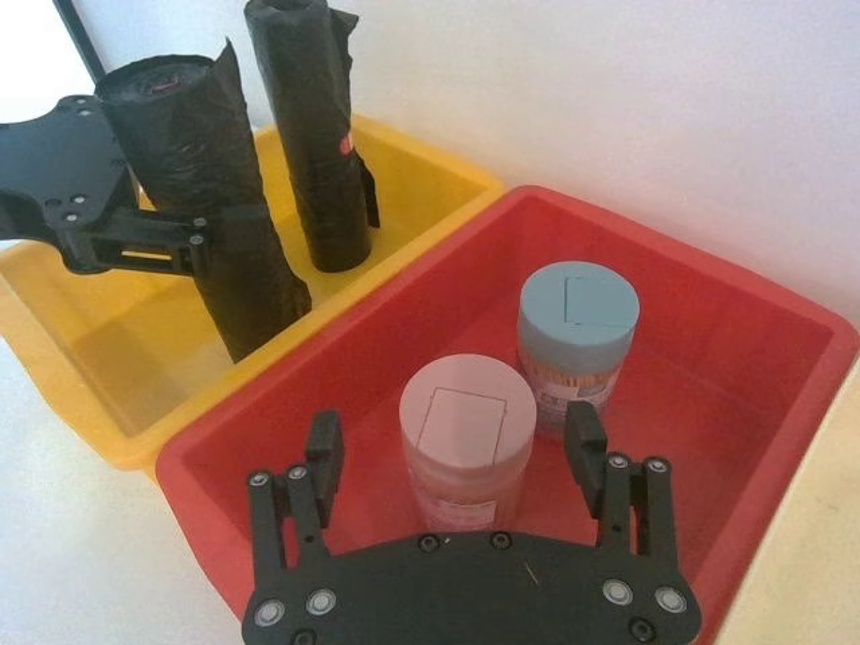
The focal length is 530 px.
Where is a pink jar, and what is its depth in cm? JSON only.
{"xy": [462, 432], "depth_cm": 18.2}
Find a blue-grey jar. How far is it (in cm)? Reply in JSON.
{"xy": [575, 329], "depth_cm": 21.2}
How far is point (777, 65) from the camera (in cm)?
21.9
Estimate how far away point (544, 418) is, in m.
0.25
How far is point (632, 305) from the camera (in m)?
0.22
